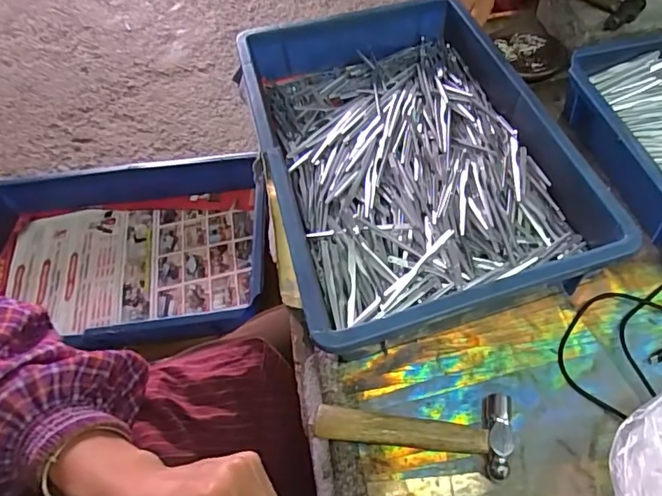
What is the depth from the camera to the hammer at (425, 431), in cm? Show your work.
Opposite edges: (314, 436), (514, 438)
Actual span across the view ~ 16.0 cm
Span in pixels = sqrt((514 - 314)**2 + (438 - 436)**2) = 200 px
Focal length ~ 500 px
Depth = focal length * actual span / span in pixels = 500 * 16.0 / 200 = 40.0 cm
